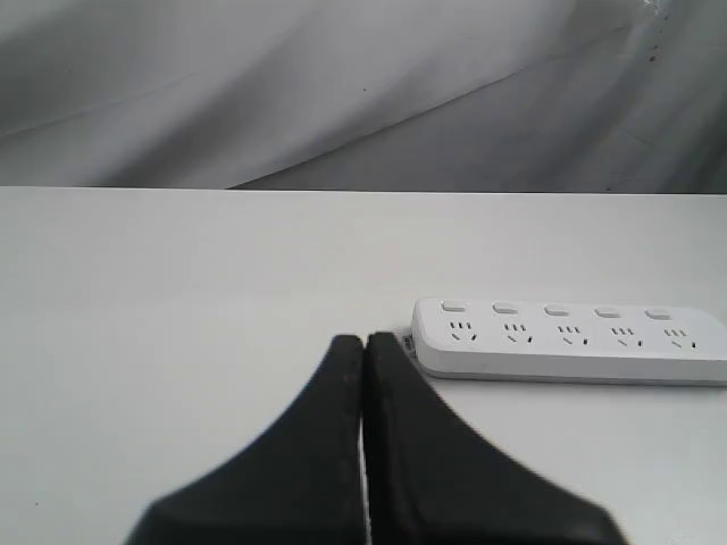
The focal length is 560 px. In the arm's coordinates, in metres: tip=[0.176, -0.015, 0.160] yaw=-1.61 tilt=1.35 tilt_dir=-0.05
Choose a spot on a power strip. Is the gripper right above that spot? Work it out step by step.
Power strip: pixel (569, 337)
Going straight down, the gripper lands: below the picture
Gap right in the picture ≈ 0.159 m
Gap up in the picture ≈ 0.216 m
Picture right, in the arm's axes = (cos(yaw), sin(yaw)) = (cos(-1.61), sin(-1.61)) = (-0.039, -0.999)
Picture up, in the arm's axes = (-sin(yaw), cos(yaw)) = (0.999, -0.039)
Move = gap right × picture right + gap up × picture up = 0.159 × (-0.039, -0.999) + 0.216 × (0.999, -0.039) = (0.210, -0.167) m
Goal = tip + move = (0.176, -0.015) + (0.210, -0.167) = (0.386, -0.182) m
Distance to move = √(0.210² + (-0.167)²) = 0.268 m
Lined up (within 0.02 m)? 0.268 ≥ 0.02, so no
